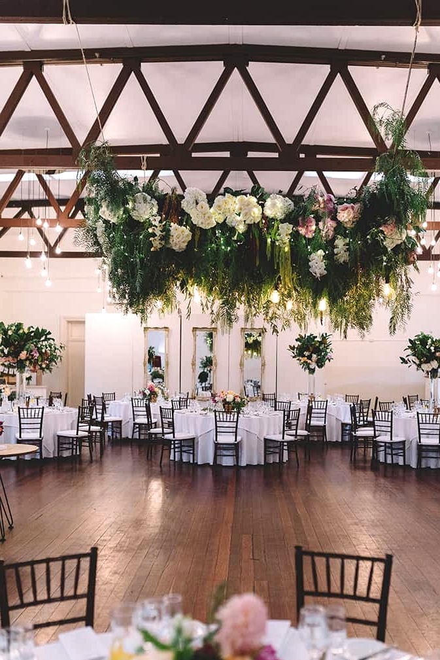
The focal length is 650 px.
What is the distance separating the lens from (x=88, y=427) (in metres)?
11.4

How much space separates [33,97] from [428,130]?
6.09m

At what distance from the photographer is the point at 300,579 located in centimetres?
287

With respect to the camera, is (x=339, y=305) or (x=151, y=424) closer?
(x=339, y=305)

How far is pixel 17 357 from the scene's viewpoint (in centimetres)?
1084

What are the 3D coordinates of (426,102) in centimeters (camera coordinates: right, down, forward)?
(295, -325, 926)

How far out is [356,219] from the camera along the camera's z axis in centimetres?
270

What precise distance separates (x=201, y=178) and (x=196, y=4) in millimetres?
10276

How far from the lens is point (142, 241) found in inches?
106

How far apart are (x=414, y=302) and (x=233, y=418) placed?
28.1 feet

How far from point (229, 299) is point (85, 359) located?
13640 mm

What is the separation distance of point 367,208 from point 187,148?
243 inches

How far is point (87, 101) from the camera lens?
9.50 m

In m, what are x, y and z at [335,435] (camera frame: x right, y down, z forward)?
(2.42, 2.22, 13.63)

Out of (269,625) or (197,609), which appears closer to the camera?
(269,625)

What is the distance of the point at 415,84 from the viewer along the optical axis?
8914 millimetres

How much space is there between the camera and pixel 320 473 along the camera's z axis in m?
9.96

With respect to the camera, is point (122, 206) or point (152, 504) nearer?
point (122, 206)

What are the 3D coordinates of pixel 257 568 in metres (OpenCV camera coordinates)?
(0.31, 1.99, 5.43)

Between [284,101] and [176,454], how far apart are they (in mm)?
5980

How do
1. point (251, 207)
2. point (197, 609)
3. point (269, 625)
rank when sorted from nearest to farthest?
point (269, 625) → point (251, 207) → point (197, 609)

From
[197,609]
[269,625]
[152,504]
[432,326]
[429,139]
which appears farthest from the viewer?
[432,326]

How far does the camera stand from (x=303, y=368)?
14016 mm
